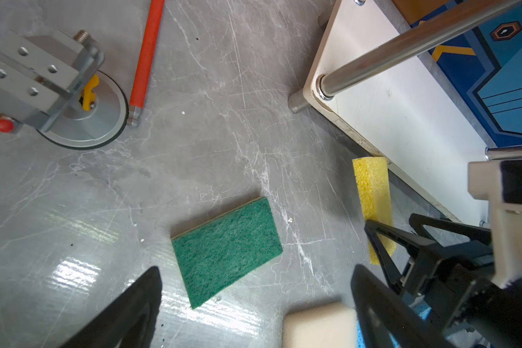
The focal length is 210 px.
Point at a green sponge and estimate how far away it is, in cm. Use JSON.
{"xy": [234, 243], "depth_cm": 22.8}
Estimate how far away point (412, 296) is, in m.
0.188
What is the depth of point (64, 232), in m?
0.182
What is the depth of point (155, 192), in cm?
21.5
